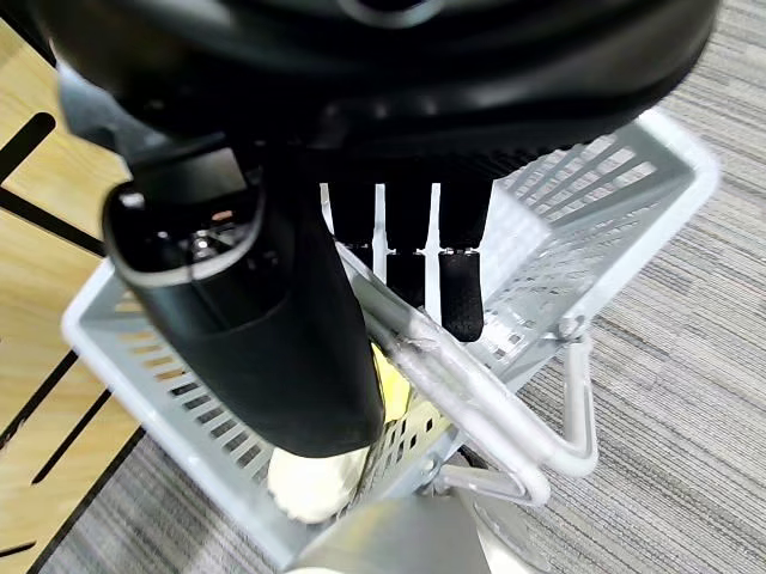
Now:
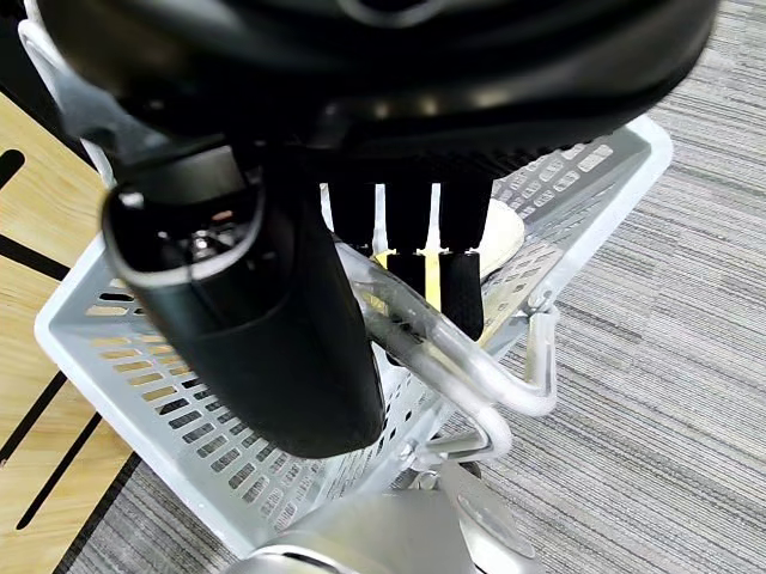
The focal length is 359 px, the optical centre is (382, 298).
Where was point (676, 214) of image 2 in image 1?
[721, 230]
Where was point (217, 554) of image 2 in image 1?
[221, 520]
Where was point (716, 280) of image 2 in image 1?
[753, 304]
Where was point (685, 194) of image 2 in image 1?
[733, 209]
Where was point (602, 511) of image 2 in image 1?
[605, 524]
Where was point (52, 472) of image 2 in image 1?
[68, 433]
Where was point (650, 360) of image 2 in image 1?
[674, 380]
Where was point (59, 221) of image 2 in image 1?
[88, 190]
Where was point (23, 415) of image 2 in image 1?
[44, 379]
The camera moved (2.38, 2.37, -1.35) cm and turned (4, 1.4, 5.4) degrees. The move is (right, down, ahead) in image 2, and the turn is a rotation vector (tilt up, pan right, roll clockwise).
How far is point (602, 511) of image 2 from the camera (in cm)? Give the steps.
Same point in image 1: (605, 524)
Lens distortion: small
Corrected for the turn = (605, 524) rotated by (-4, -1.4, -5.4) degrees = (625, 534)
Shift in x = 625 - 602 = 23 px
Pixels from centre = 625 - 382 = 243 px
Depth = (focal length * move right - pixels from centre * move ahead) / shift = (359 * 2.38 - 243 * (-1.35)) / 23 = (854.42 - (-328.05)) / 23 = 1182.47 / 23 = 51.4 cm
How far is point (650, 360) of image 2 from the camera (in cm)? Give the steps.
Same point in image 1: (674, 380)
Lens distortion: small
Corrected for the turn = (674, 380) rotated by (-4, -1.4, -5.4) degrees = (672, 377)
Shift in x = 672 - 650 = 22 px
Pixels from centre = 672 - 382 = 290 px
Depth = (focal length * move right - pixels from centre * move ahead) / shift = (359 * 2.38 - 290 * (-1.35)) / 22 = (854.42 - (-391.5)) / 22 = 1245.92 / 22 = 56.6 cm
